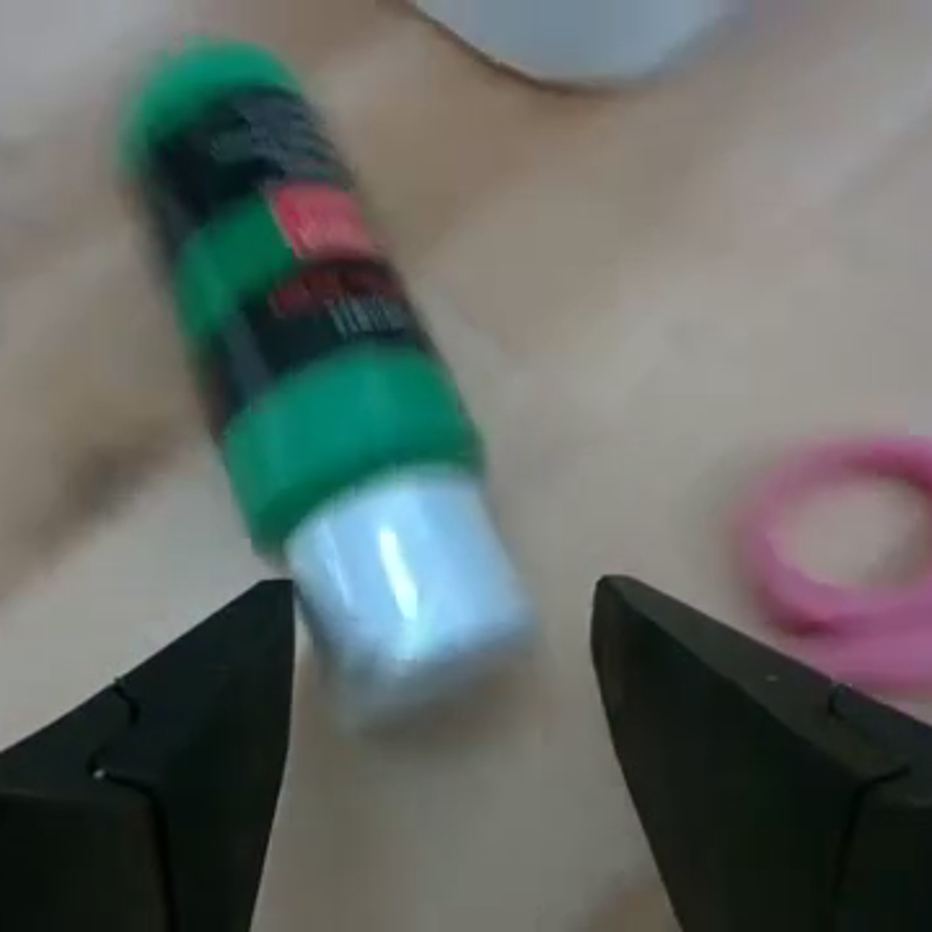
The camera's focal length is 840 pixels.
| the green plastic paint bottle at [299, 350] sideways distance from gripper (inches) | left 0.8 |
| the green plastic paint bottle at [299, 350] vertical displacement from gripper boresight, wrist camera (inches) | up 1.4 |
